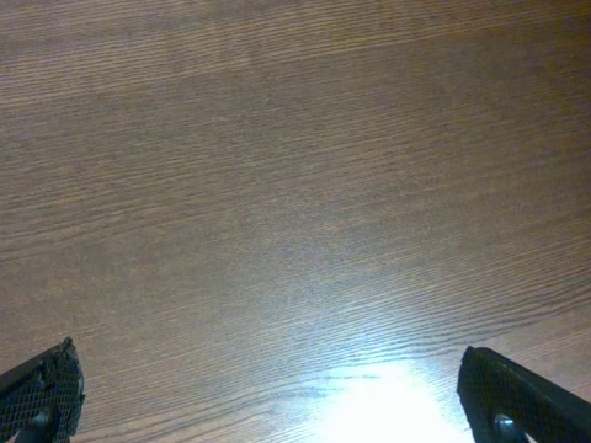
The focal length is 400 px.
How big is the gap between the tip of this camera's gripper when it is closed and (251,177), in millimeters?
234

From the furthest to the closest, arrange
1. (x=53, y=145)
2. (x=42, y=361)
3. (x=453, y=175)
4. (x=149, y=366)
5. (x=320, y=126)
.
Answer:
(x=453, y=175) > (x=320, y=126) > (x=149, y=366) > (x=53, y=145) > (x=42, y=361)

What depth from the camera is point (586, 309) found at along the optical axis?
40.7 cm

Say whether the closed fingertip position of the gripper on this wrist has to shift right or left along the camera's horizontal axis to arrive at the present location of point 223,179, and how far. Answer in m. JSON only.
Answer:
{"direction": "left", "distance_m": 0.051}

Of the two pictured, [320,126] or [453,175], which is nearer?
[320,126]

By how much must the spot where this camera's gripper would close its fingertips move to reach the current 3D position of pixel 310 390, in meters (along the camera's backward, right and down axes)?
(-0.238, 0.018, 0.106)

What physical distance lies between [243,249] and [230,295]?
0.125ft

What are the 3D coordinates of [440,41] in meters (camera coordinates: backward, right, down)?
(-0.359, 0.128, -0.160)

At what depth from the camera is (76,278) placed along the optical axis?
28.4cm

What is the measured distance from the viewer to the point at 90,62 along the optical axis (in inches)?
11.17

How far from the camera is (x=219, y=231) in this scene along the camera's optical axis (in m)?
0.311

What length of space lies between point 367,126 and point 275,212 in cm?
10.8

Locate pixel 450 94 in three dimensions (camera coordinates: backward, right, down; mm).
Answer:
(-363, 138, -114)

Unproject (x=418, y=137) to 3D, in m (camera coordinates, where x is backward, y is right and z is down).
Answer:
(-0.355, 0.107, -0.074)

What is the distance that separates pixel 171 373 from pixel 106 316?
6.6 centimetres

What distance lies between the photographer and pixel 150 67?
11.61 inches

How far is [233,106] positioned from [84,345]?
21.3 centimetres

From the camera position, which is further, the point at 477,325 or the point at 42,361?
the point at 477,325

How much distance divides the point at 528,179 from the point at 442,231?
4.11 inches

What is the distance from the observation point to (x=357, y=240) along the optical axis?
0.341 meters

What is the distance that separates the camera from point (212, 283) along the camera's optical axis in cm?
31.0

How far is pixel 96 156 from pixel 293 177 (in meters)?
0.151

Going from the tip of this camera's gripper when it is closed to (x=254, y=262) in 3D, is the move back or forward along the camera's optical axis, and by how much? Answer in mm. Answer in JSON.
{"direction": "forward", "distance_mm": 224}

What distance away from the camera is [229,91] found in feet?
1.021

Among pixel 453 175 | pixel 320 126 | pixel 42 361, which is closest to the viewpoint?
pixel 42 361

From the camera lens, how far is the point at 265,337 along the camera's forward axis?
322 millimetres

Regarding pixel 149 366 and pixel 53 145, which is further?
pixel 149 366
